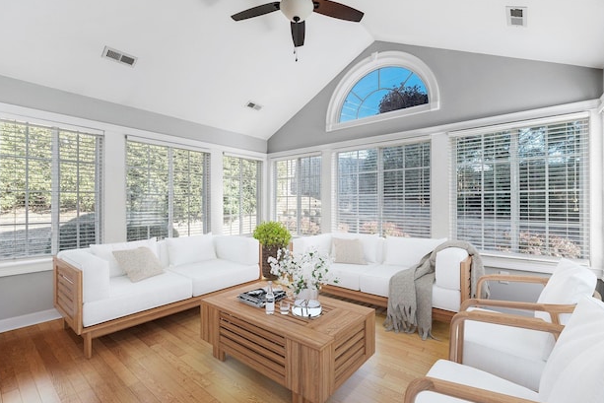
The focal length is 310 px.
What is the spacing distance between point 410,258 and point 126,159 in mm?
3965

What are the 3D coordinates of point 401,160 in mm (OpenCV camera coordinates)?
(1480, -612, 4641)

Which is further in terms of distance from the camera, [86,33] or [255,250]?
[255,250]

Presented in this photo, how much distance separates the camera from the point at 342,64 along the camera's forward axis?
5133mm

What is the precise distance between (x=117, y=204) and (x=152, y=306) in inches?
68.0

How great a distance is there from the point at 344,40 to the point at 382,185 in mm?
2215

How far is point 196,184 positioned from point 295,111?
87.5 inches

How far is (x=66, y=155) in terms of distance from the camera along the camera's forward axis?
3751 mm

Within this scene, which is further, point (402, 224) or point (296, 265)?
point (402, 224)

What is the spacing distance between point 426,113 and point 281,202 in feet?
10.3

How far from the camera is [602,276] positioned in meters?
3.08

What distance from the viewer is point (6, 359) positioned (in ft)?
8.74

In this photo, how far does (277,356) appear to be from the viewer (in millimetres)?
2181

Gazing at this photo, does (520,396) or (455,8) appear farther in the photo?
(455,8)

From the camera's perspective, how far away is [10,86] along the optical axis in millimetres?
3337

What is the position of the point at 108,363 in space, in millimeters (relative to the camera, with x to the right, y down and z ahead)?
(-1616, 1354, 2619)

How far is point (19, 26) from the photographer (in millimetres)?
2947

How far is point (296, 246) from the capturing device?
4332 millimetres

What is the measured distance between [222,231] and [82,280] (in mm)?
2860

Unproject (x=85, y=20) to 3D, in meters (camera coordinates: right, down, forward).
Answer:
(-2.11, -1.77, 3.08)

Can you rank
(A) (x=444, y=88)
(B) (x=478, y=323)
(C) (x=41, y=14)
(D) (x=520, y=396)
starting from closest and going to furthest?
(D) (x=520, y=396) → (B) (x=478, y=323) → (C) (x=41, y=14) → (A) (x=444, y=88)

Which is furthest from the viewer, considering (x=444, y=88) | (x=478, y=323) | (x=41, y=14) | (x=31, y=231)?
(x=444, y=88)

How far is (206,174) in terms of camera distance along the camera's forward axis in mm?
5301
